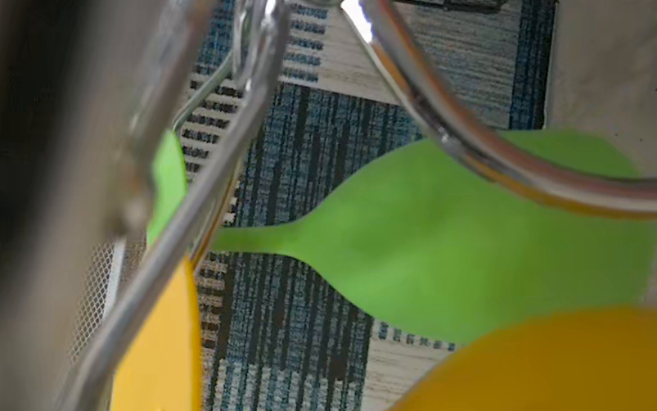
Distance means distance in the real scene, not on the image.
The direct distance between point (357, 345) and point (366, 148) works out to 6.9 in.
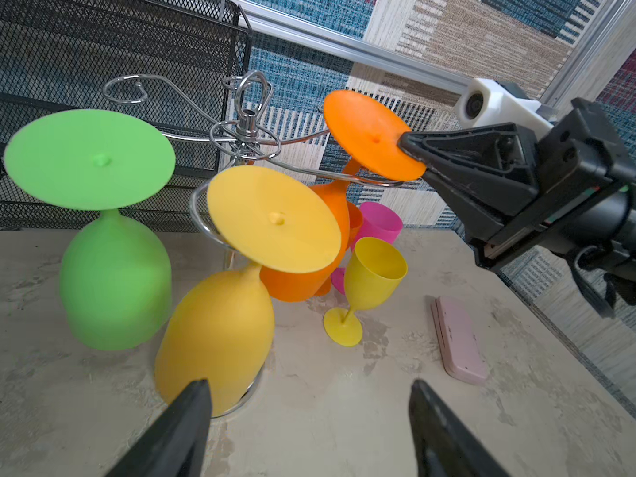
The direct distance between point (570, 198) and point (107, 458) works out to 18.1 in.
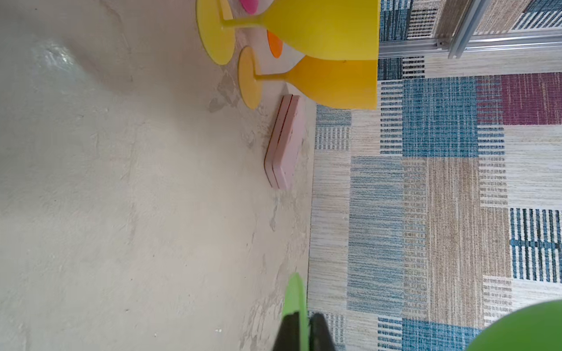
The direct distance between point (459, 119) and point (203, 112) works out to 28.8 in.
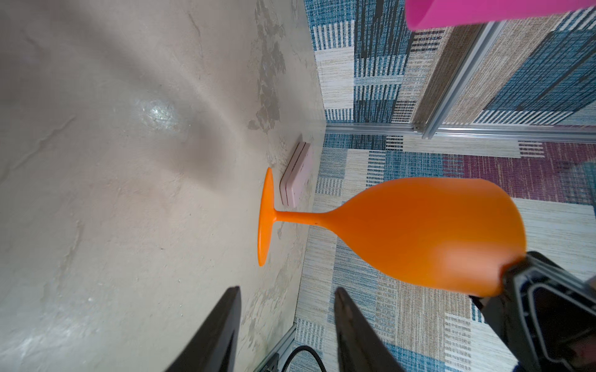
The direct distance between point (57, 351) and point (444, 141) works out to 38.8 in.
